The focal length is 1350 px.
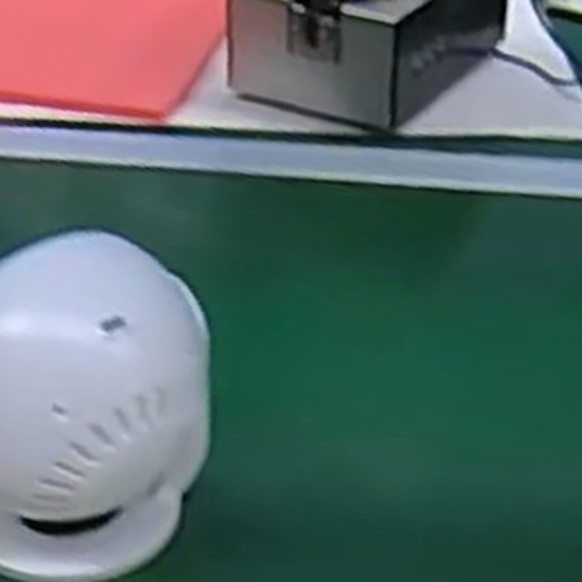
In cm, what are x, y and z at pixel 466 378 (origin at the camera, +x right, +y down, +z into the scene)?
(16.1, 8.1, 124.6)

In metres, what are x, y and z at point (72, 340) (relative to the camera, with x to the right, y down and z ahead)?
(-0.076, 0.017, 0.471)

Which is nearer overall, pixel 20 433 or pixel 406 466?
pixel 20 433

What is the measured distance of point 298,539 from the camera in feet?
4.133

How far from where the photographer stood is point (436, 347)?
4.114 feet

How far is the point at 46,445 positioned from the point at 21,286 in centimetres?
5.6

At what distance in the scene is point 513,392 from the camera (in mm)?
1232

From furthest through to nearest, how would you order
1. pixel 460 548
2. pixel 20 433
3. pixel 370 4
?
pixel 460 548 → pixel 370 4 → pixel 20 433

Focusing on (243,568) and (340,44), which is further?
(243,568)

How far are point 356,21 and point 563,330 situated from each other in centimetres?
47.4

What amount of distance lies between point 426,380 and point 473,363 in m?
0.047

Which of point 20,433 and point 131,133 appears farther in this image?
point 131,133

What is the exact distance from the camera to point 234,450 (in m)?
1.281

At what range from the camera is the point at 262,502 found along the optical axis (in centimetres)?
127.2

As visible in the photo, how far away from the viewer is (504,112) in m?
0.906

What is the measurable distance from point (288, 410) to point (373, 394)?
8.2cm

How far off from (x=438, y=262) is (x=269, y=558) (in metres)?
0.316

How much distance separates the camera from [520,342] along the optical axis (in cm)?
123.2

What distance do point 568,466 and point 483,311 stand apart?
0.158 meters

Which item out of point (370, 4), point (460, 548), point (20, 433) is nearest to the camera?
point (20, 433)

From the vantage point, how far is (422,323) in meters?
1.260

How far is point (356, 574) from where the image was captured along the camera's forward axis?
4.078 ft

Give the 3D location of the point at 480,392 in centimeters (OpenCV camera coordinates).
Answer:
(17.3, 9.3, 124.2)
